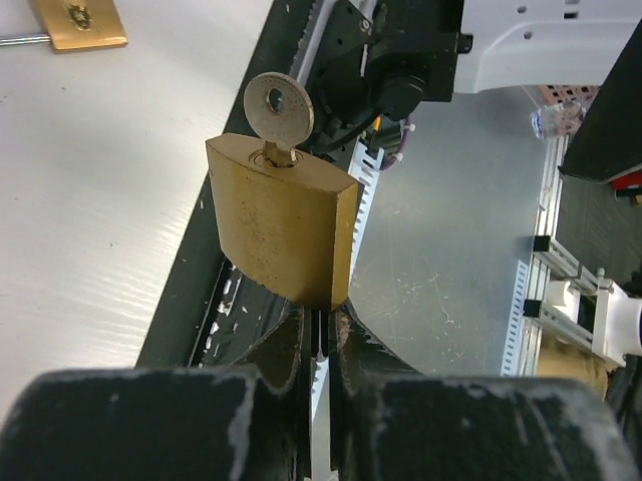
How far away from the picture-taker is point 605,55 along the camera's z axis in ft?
0.80

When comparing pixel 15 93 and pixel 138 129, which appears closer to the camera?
pixel 15 93

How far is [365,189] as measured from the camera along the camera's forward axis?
416mm

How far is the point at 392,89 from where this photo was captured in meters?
0.28

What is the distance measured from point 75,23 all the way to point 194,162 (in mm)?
112

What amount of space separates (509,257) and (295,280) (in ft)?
1.88

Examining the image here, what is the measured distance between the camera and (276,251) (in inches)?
4.41

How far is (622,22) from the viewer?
9.39 inches

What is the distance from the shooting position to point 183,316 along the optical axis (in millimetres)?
300

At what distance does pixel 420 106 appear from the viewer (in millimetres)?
479

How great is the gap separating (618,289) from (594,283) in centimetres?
8.6

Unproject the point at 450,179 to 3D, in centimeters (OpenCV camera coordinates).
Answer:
(16.2, -7.9, 51.4)

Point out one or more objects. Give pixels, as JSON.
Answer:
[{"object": "key", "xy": [279, 109]}]

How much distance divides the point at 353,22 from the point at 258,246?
36.7cm

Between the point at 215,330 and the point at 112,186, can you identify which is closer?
the point at 112,186

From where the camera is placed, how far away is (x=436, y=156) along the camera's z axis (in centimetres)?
49.6

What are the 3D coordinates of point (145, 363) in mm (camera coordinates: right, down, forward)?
(-131, 89, 281)

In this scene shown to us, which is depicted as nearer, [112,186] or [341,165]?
[112,186]
